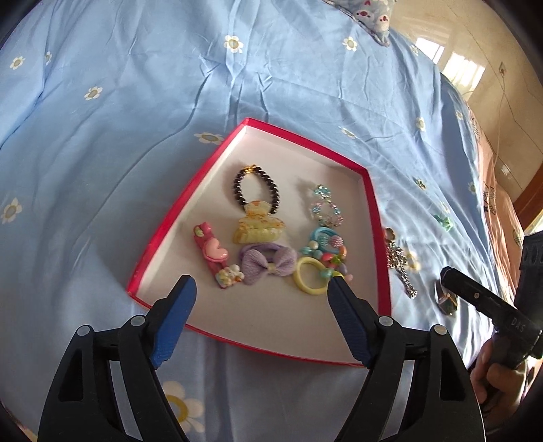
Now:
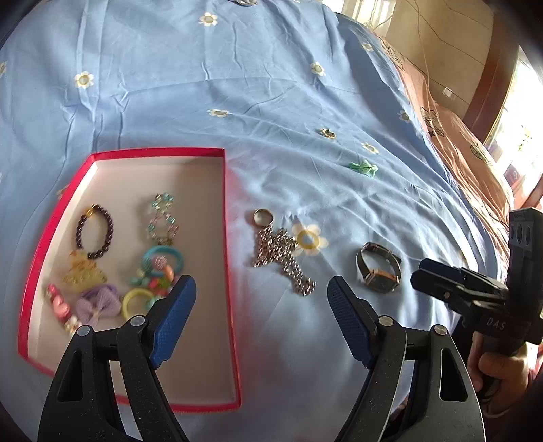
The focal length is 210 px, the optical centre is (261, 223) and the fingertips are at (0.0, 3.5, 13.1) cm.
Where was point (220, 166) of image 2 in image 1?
[358, 181]
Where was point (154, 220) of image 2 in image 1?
[319, 204]
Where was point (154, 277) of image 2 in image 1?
[328, 252]
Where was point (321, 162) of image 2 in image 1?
[421, 207]
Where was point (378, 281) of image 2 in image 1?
[446, 304]
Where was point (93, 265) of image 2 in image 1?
[279, 222]
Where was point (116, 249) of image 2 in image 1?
[283, 215]
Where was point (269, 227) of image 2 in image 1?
[392, 243]
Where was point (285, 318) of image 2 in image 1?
[403, 308]
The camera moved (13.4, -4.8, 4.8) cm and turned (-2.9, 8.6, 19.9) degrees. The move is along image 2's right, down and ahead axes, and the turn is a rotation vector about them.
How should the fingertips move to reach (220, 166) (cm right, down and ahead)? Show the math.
In image 1: (358, 181)
Lens distortion: too large to triangulate
Depth ≈ 27.9 cm
Right of the camera ≈ -5.8 cm
Down from the camera ≈ -7.9 cm
Offset = (right, down, depth) − fingertips = (-5.8, -7.9, 27.9) − (0.0, 3.5, 13.1) = (-5.8, -11.4, 14.8) cm
Between the fingers? no
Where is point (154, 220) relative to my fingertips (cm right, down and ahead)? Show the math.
In image 1: (319, 204)
Lens distortion: too large to triangulate
Depth ≈ 20.7 cm
Right of the camera ≈ -11.7 cm
Down from the camera ≈ -0.3 cm
Offset = (right, down, depth) − fingertips = (-11.7, -0.3, 20.7) − (0.0, 3.5, 13.1) = (-11.7, -3.8, 7.6) cm
Between the fingers? no
